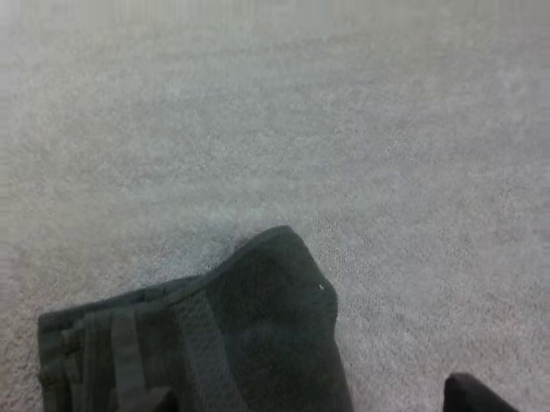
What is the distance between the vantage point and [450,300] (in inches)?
16.19

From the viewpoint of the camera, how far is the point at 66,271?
0.410 metres

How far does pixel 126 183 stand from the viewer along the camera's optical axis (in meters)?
0.442

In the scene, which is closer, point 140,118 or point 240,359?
point 240,359

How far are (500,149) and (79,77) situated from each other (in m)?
0.383

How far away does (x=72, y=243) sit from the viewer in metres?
0.419

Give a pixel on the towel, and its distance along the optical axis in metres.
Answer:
[258,325], 0.355 metres

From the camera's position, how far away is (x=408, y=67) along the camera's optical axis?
0.503 meters

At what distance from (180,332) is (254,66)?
0.263 meters

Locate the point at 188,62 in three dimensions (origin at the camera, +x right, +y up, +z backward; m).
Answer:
(-0.091, 0.143, -0.491)

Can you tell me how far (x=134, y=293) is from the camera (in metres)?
0.404

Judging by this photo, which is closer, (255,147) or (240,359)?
(240,359)

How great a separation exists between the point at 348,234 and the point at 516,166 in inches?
6.59

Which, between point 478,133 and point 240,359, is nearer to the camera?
point 240,359

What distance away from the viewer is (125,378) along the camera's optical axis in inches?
13.83

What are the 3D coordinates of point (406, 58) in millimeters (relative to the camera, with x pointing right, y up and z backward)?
(115, 151, -507)

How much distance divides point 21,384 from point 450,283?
0.329 m

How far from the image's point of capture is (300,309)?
348 mm
